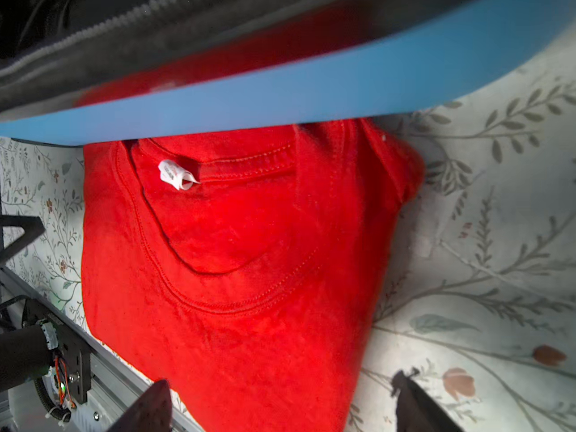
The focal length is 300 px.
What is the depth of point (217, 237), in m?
0.166
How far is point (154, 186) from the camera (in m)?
0.202
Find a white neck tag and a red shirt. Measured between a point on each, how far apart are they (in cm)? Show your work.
White neck tag: at (176, 175), depth ≈ 17.4 cm
Red shirt: at (243, 290), depth ≈ 15.7 cm
Difference across the image ≈ 7.1 cm
Depth difference = 17.4 − 15.7 = 1.7 cm
Total distance = √(difference across the image² + depth difference²) = √(7.1² + 1.7²) = 7.3 cm
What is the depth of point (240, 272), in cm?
15.7
